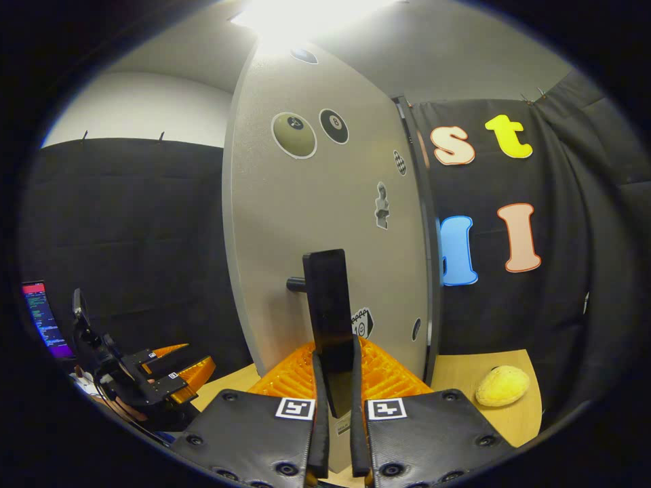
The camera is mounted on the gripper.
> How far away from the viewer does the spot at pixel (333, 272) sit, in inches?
4.5 inches, roughly.
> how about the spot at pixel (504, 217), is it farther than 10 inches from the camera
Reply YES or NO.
YES
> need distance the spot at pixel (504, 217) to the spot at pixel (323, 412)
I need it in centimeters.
Best guess: 85.5 centimeters.
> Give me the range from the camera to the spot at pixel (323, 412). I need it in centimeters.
It's about 5.5 centimeters away.
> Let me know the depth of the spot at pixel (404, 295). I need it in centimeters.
26.0 centimeters or so.
